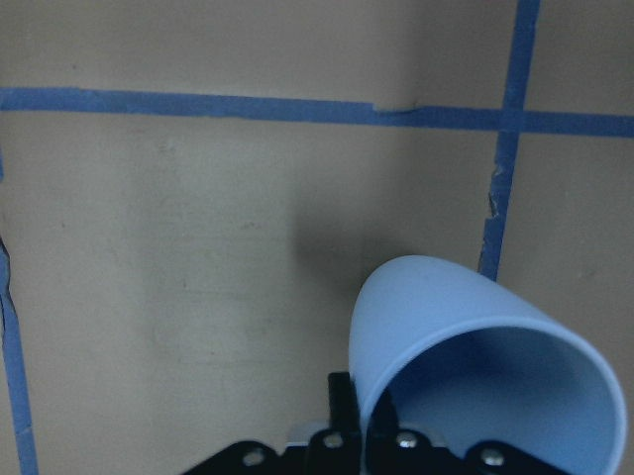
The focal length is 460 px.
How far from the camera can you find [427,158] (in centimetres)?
23.0

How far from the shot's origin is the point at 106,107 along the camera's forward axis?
21.9 centimetres

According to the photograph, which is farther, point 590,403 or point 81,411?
point 81,411

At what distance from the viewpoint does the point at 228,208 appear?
23.2 centimetres

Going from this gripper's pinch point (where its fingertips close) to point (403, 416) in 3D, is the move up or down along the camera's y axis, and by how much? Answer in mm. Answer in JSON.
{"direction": "down", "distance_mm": 21}

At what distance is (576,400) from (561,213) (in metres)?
0.108

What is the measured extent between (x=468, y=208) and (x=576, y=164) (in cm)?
5.9

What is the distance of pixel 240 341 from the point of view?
24.9cm

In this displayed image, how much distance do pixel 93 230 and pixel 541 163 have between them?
0.753ft

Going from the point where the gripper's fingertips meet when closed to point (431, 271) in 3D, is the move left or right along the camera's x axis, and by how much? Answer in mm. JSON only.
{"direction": "right", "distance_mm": 35}

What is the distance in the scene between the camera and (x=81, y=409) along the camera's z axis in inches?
10.00

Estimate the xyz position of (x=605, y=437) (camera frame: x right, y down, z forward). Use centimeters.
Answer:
(9.5, 6.7, 15.2)

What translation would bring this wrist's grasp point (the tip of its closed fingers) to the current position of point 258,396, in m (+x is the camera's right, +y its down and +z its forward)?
(-0.047, 0.031, 0.097)

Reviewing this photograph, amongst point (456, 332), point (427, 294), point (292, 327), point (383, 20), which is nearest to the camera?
point (456, 332)

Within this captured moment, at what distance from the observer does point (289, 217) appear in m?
0.234

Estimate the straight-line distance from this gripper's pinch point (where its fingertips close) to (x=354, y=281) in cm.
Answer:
9.0

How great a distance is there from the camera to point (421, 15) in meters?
0.215

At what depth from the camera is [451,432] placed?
19.2cm

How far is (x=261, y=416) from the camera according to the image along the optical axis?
0.260 metres

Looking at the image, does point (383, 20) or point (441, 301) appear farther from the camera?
point (383, 20)

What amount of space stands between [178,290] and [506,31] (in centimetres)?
20.8

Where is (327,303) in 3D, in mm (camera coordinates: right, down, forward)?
(3, 36, 246)

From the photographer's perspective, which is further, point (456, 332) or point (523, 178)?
point (523, 178)

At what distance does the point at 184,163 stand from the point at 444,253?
141mm

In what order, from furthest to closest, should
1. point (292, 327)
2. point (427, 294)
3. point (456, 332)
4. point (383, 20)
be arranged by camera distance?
point (292, 327) > point (383, 20) > point (427, 294) > point (456, 332)

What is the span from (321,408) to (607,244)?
0.180 m

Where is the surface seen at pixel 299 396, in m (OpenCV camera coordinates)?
(-0.012, 0.090, 0.258)
